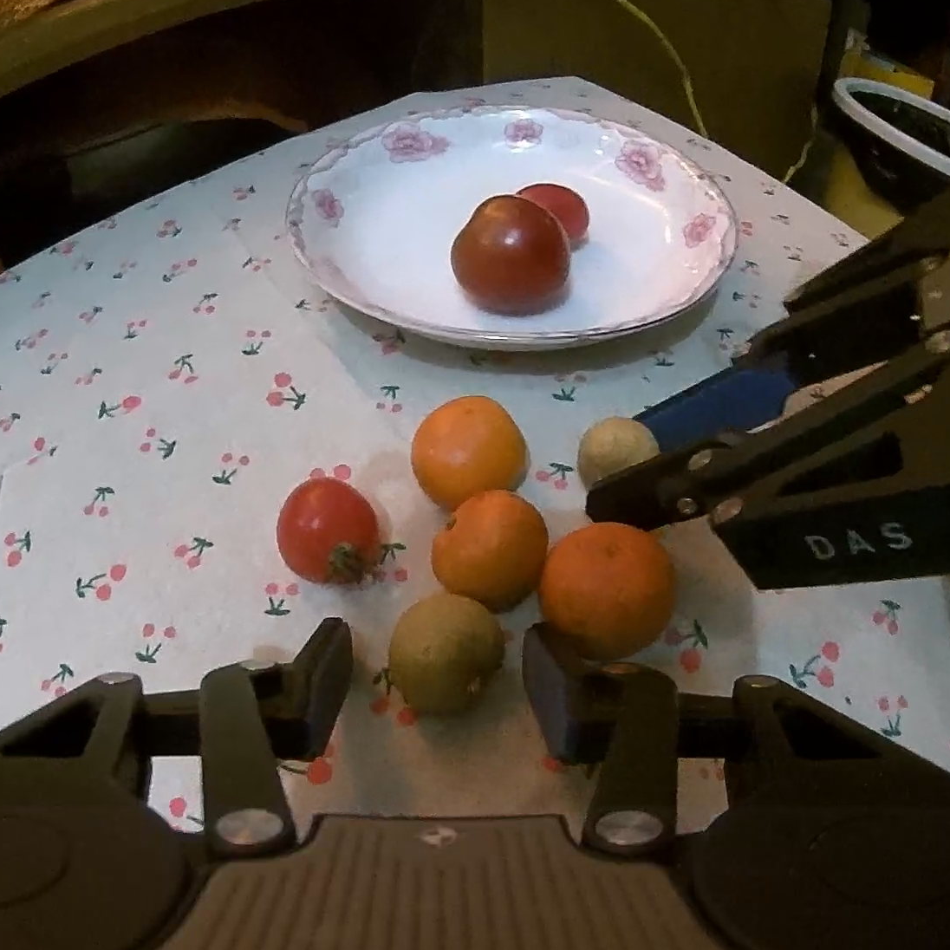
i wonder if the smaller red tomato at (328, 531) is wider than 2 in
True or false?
False
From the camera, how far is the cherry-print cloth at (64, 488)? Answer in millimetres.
203
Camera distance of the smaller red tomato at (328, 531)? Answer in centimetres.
16.7
